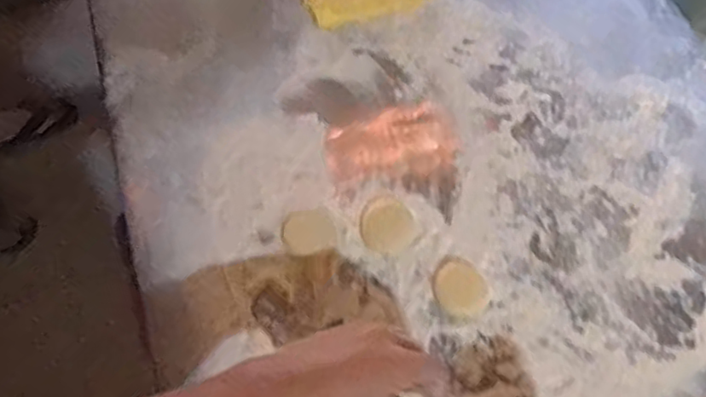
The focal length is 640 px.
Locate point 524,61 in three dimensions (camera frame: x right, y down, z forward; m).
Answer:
(0.188, -0.150, 0.702)

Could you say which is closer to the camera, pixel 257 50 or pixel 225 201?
pixel 225 201

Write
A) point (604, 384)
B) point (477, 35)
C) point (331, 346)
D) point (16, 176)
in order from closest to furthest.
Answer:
point (331, 346), point (604, 384), point (477, 35), point (16, 176)

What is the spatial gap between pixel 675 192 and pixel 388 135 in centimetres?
29.1

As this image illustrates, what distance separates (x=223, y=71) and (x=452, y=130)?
249 mm

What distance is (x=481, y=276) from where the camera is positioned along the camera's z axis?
59.4 cm

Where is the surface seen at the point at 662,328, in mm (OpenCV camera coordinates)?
(281, 118, 584)

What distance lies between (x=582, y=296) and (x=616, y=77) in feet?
0.835

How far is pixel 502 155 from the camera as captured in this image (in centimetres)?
65.0

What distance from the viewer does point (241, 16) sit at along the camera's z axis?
28.04 inches

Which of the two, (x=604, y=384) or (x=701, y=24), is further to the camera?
(x=701, y=24)

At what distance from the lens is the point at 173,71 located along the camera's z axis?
67.9 cm

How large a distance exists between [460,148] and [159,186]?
29.9 centimetres

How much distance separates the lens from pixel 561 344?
0.572 metres

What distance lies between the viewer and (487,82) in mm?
687

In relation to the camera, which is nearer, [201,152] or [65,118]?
[201,152]

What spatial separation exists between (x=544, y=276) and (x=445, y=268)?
0.093 m

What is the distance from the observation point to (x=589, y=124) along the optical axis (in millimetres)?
673

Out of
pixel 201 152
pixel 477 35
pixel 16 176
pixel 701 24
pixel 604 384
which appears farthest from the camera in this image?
pixel 16 176

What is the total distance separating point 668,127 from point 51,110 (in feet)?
4.681

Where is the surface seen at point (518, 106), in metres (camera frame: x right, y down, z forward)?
(0.175, -0.097, 0.678)

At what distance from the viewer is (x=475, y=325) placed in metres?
0.573

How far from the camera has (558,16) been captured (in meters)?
0.725
